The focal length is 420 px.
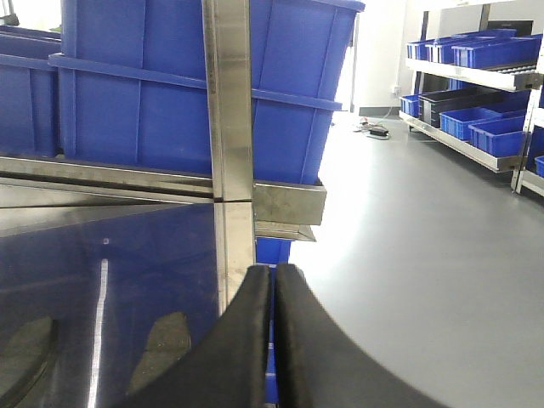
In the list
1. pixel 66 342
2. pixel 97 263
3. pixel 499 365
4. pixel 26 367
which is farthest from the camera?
pixel 499 365

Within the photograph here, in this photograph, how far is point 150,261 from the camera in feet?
1.591

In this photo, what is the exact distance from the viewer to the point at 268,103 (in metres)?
0.707

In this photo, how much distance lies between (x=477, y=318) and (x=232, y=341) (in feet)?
6.276

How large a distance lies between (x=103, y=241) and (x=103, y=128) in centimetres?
24.8

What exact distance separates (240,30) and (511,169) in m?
3.082

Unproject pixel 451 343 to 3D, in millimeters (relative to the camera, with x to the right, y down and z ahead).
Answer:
(671, 569, 1595)

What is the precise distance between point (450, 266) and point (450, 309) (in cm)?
36.7

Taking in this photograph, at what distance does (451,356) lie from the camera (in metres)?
1.535

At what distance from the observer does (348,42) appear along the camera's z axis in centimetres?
69.6

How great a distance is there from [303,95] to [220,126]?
0.172 metres

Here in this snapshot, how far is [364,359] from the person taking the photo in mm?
72

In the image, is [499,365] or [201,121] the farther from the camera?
[499,365]

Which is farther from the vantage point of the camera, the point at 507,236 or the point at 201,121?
the point at 507,236

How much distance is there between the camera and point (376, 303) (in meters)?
1.822

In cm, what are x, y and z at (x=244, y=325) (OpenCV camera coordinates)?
(-0.6, 2.7, 8.6)

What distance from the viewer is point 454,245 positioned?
2.294m

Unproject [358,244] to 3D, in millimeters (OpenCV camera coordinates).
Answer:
(470, 287, 2306)

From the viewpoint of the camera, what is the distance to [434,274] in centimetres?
202.7

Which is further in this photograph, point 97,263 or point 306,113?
point 306,113

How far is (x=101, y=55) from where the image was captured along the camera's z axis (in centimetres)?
66.1

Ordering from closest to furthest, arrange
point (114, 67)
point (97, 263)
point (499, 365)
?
1. point (97, 263)
2. point (114, 67)
3. point (499, 365)

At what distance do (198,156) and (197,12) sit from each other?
0.230 m
